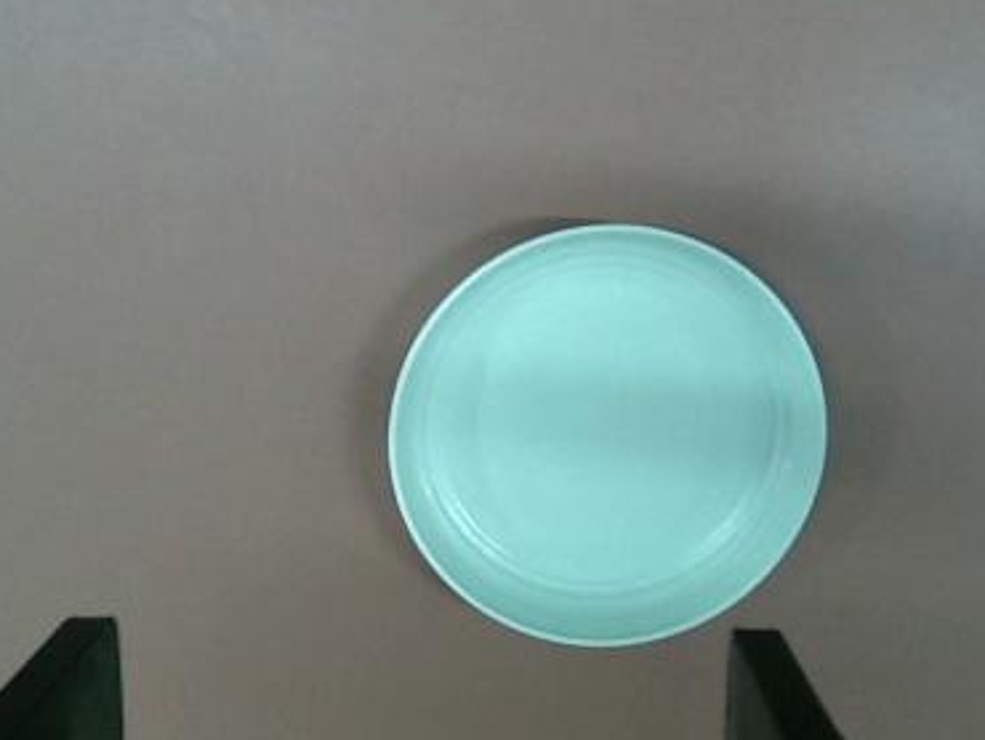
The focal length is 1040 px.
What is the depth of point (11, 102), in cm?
45.7
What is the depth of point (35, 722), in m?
0.12
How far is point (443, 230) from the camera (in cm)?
47.6
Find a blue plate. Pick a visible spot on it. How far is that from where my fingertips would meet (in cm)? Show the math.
Where the fingertips would meet: pixel (425, 678), depth ≈ 16.4 cm
Blue plate: pixel (608, 421), depth ≈ 49.0 cm
Forward = object depth - fingertip depth = 49.0 - 16.4 = 32.6 cm
Right of the fingertips ≈ 6.6 cm
Down from the fingertips ≈ 0.1 cm
Straight-line distance = √(forward² + right² + down²) = √(32.6² + 6.6² + 0.1²) = 33.3 cm
